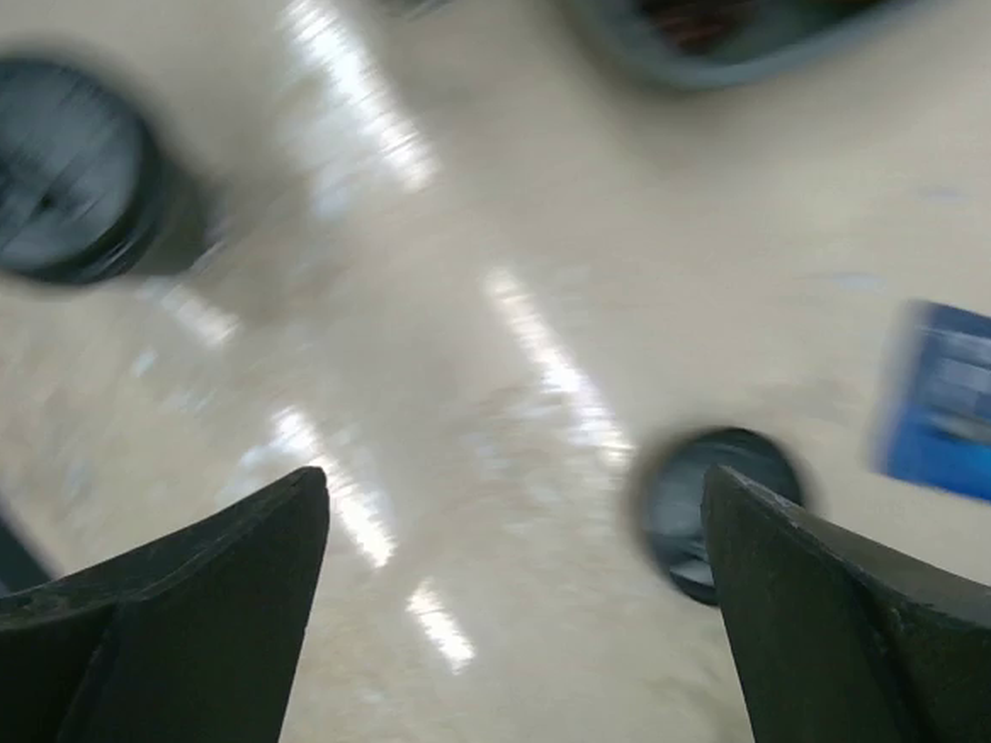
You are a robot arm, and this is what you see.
What is the depth gap between the gripper fingertips and the blue packet, along the approach direction only? Answer in a sentence.
Answer:
Along where the gripper points, the separation between its tips and the blue packet is 14.7 cm.
How far do I shift left or right to line up with the dark fruit tray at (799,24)? Answer in a sentence.
Answer:
Measured sideways from the fingers, the position of the dark fruit tray is 15.2 cm to the right.
Which way must you shift to be aligned with the blue packet: left or right? Answer in a sentence.
Answer:
In this image, the blue packet sits on the gripper's right.
